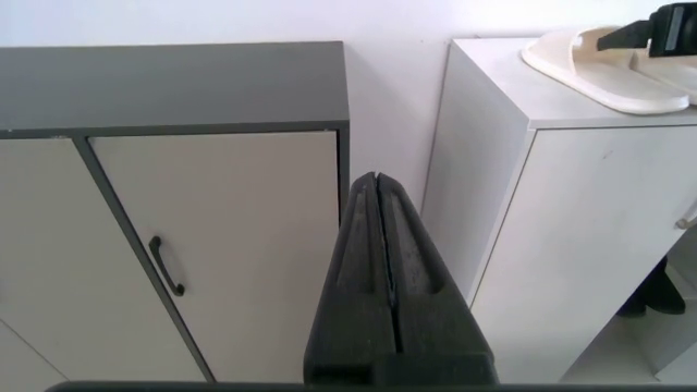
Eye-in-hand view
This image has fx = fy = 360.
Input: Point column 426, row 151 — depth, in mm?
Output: 637 mm or so.
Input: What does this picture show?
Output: A robot gripper with closed black fingers is in front of two cabinets against a white wall, with pale slippers on top of the cabinet on the right.
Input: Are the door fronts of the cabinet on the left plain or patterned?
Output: Plain
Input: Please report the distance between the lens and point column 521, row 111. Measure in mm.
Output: The camera is 332 mm from point column 521, row 111.
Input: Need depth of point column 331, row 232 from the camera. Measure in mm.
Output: Close to 379 mm.
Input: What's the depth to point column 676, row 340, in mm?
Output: It's about 676 mm away.
